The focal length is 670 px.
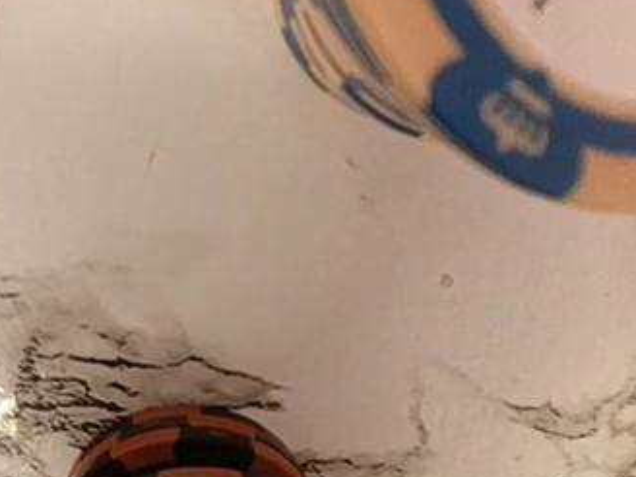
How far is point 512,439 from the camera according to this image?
0.363 feet

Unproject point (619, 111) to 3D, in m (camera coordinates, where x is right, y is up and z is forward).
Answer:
(0.019, 0.007, 0.038)

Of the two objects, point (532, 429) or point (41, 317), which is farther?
point (532, 429)

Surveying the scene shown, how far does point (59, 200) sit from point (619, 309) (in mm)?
93

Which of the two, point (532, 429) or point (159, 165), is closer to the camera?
point (159, 165)

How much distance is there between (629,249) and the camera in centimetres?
10.7

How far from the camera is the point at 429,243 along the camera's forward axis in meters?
0.099

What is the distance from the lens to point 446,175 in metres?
0.098

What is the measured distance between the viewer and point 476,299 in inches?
4.05

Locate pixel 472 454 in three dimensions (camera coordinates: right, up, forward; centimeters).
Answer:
(2.7, -3.7, 11.0)

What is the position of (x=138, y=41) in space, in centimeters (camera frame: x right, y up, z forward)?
(-2.3, 2.6, 8.4)

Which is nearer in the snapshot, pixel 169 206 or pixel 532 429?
pixel 169 206

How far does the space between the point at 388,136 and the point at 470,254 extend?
0.022 m

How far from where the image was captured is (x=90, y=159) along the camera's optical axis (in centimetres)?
8.6

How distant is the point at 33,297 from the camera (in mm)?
89

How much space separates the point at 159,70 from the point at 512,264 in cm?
6.1

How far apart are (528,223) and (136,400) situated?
2.59 inches

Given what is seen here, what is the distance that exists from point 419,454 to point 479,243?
0.118ft

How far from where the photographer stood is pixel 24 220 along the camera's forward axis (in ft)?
0.283

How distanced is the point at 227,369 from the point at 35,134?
0.044 m

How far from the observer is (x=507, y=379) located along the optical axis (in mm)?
108
